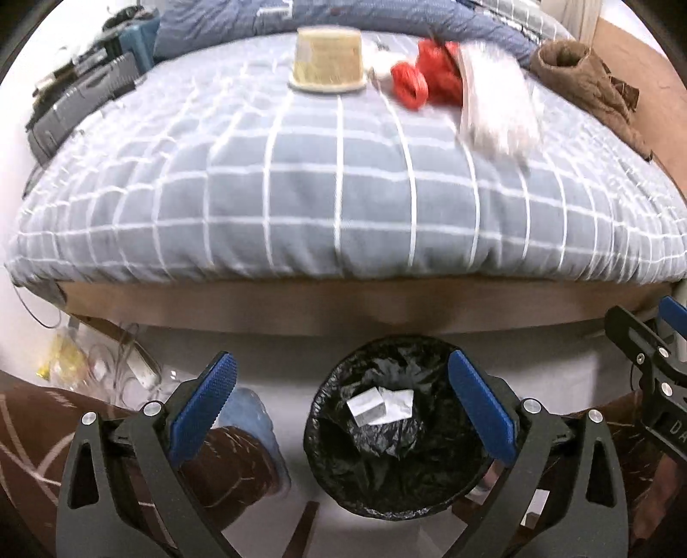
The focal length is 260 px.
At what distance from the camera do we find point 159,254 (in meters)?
0.176

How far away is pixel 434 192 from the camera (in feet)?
0.526

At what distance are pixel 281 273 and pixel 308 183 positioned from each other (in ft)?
0.221

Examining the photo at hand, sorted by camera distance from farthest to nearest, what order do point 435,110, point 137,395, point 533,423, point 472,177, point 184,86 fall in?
point 137,395
point 184,86
point 435,110
point 472,177
point 533,423

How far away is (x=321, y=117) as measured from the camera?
0.598ft

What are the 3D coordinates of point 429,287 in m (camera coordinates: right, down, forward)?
(0.085, 0.005, 0.244)

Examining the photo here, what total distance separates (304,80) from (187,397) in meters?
0.278

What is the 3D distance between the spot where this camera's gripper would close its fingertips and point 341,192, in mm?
97

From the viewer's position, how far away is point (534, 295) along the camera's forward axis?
25.9cm

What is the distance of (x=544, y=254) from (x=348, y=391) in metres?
0.377

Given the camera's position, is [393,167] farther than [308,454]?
No

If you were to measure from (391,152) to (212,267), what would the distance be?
156 mm

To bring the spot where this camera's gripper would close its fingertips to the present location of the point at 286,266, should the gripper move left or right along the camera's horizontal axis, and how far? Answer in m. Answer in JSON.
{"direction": "left", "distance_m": 0.038}

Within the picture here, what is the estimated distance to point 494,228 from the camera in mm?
164

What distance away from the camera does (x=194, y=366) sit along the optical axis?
23.51 inches

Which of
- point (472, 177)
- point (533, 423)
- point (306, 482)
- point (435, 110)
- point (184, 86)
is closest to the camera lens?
point (533, 423)

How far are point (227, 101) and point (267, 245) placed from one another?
0.186 meters

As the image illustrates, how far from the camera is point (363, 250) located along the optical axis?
0.170 metres

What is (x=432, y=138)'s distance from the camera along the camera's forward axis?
0.175m

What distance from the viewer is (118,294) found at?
278mm

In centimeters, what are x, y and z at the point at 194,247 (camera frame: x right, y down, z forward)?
(-10.9, -2.6, 17.5)

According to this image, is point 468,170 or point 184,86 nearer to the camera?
point 468,170

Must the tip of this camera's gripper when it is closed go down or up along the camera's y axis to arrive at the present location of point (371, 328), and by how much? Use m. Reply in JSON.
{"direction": "down", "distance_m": 0.025}

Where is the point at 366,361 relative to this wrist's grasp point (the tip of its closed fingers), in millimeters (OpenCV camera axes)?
(38, 84, 252)

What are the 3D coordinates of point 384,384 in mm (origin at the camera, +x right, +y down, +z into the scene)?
(93, 217, 528)

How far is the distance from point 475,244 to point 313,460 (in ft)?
1.048
